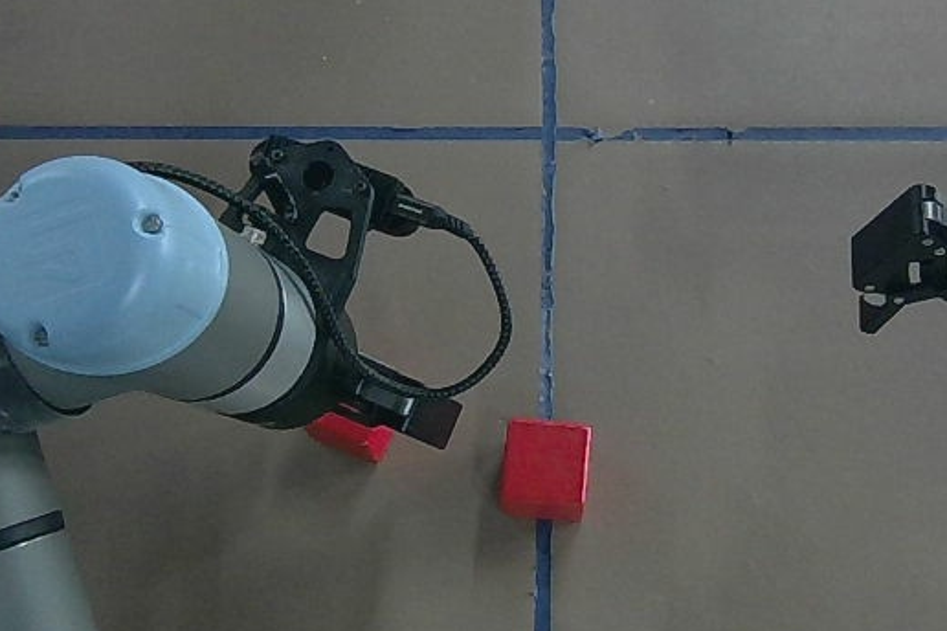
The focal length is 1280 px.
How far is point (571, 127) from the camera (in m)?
0.897
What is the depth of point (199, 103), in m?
0.902
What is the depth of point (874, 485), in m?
0.814
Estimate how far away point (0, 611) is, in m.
0.474
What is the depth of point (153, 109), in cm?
90.0
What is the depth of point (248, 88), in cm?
90.7
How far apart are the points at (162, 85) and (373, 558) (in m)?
0.371
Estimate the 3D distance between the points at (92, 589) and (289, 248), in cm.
34.5
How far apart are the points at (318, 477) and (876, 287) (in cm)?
38.7
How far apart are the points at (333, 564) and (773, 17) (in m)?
0.489
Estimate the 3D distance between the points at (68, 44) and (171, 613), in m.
0.415
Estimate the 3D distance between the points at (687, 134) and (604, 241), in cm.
10.1
